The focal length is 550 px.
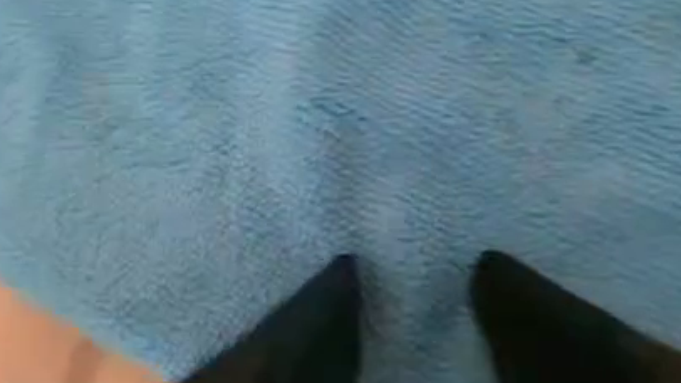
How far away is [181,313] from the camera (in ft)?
0.372

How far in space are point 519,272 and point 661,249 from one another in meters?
0.029

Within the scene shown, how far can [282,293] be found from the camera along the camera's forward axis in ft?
0.361

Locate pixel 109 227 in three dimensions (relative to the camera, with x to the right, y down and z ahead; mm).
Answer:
(-49, 8, 120)

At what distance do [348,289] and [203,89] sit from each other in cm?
6.0

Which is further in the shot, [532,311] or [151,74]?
[151,74]

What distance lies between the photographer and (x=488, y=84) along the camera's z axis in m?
0.111

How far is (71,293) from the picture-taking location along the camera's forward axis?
0.391 feet

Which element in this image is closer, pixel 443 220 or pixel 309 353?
pixel 309 353

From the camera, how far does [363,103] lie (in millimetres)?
114

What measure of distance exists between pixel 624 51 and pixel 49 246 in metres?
0.128

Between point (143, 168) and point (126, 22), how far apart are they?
0.037m

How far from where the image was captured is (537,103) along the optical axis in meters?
0.108

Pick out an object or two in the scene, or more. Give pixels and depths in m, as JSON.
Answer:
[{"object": "microfiber cloth", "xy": [395, 104], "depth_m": 0.113}]

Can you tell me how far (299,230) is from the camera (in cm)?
11.2

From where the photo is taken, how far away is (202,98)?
122mm

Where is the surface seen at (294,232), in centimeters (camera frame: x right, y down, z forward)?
(-0.9, 0.8, 11.2)

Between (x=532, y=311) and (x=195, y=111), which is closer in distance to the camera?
(x=532, y=311)
